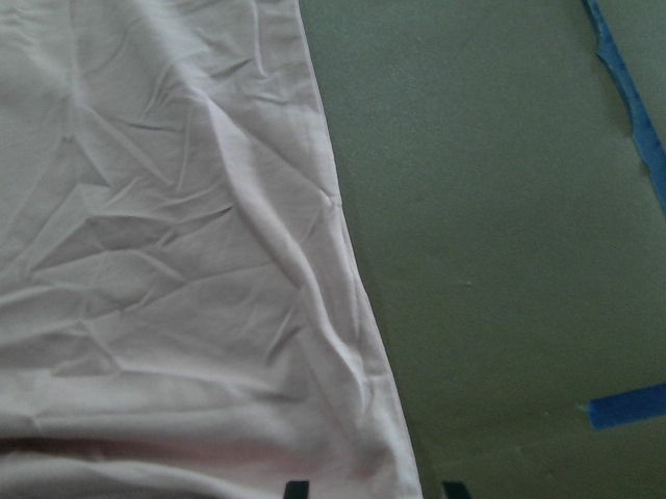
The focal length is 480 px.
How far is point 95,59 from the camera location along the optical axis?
22.3cm

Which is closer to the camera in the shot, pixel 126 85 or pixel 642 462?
pixel 642 462

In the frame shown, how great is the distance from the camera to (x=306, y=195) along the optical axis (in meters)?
0.20

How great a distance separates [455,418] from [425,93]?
134mm

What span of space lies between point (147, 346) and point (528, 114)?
0.594 feet

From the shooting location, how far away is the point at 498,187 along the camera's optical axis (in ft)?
0.64

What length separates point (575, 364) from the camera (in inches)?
6.86

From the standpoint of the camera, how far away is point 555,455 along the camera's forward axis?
166 mm

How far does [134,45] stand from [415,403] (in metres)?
0.20

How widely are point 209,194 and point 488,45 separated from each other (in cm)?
13.9

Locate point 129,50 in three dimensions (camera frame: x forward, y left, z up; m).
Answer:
(0.223, 0.095, 0.092)

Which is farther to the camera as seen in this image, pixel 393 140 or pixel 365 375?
pixel 393 140

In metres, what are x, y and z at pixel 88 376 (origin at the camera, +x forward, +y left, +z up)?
(0.182, 0.093, -0.049)

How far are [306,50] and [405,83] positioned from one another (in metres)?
0.05

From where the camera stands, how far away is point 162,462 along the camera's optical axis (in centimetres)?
17.2

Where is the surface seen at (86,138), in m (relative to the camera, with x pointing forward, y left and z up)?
(0.211, 0.109, 0.048)

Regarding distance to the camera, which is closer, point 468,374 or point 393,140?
point 468,374

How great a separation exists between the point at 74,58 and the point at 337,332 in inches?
6.95

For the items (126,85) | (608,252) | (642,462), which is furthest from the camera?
(126,85)

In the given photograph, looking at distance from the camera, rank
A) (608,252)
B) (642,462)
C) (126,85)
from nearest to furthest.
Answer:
(642,462) → (608,252) → (126,85)

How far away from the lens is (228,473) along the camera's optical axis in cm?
16.9

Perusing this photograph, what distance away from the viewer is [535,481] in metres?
0.16

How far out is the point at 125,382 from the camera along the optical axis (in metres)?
0.18
